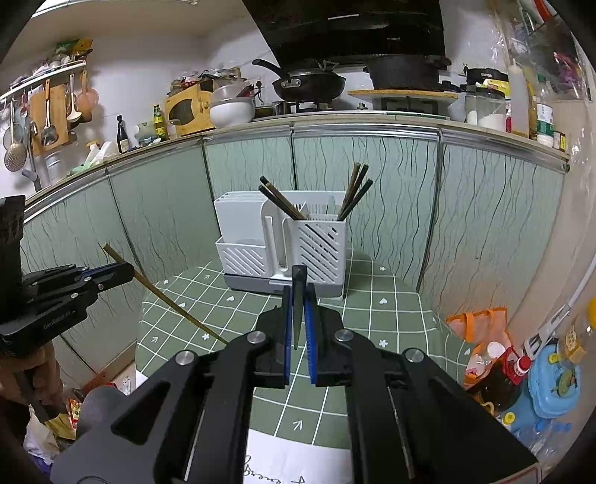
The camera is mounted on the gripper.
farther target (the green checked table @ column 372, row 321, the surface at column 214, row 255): the surface at column 214, row 255
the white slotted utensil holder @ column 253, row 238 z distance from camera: 41.3 cm
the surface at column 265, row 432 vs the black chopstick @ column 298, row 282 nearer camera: the black chopstick @ column 298, row 282
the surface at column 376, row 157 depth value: 58.2 cm
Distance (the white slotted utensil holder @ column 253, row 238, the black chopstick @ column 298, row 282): 30.6 cm
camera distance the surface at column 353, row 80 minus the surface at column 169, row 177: 17.4 cm
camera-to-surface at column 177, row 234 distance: 88.0 cm
